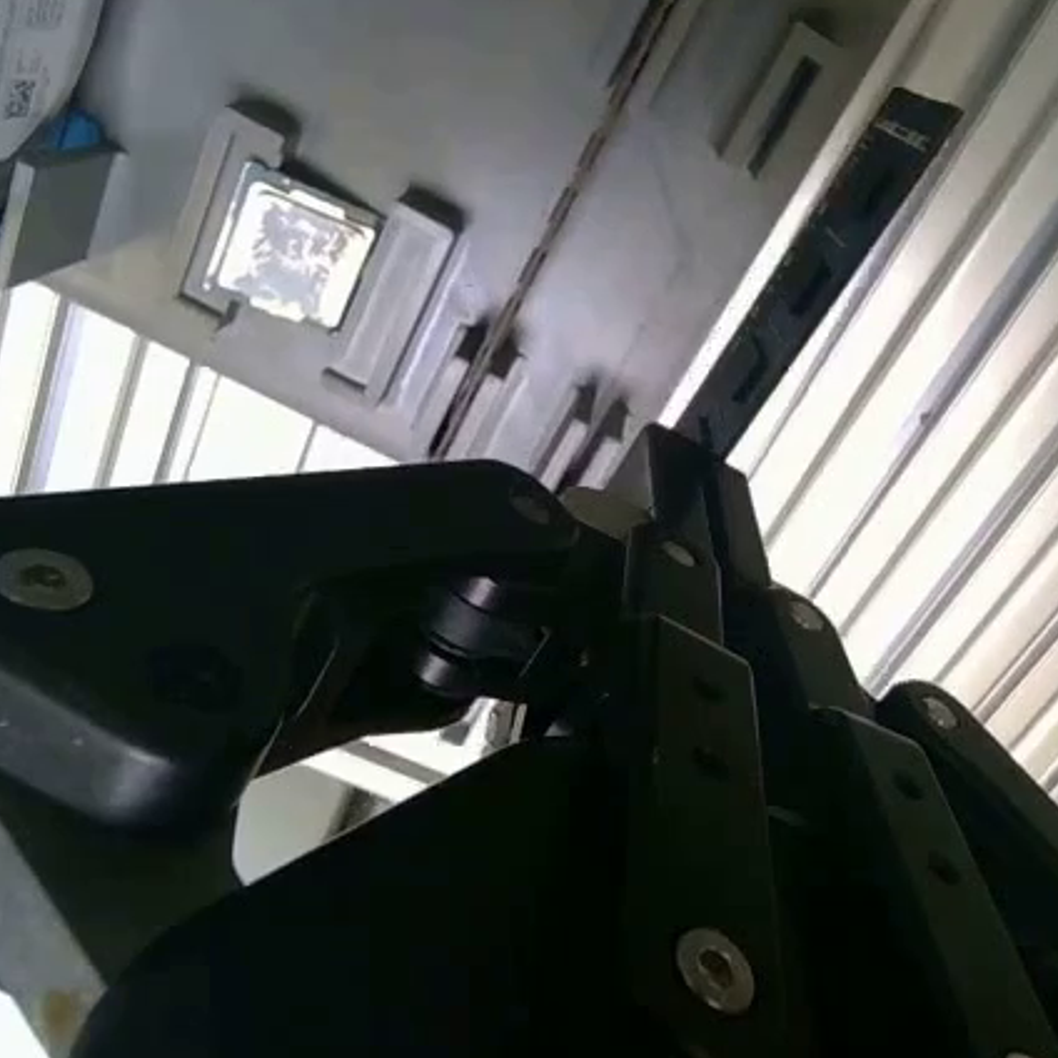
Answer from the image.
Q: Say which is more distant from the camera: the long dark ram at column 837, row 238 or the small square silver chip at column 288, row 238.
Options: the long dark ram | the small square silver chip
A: the small square silver chip
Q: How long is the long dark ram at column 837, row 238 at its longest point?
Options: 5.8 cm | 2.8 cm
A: 5.8 cm
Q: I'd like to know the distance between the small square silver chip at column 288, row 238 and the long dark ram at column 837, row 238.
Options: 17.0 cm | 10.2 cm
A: 17.0 cm
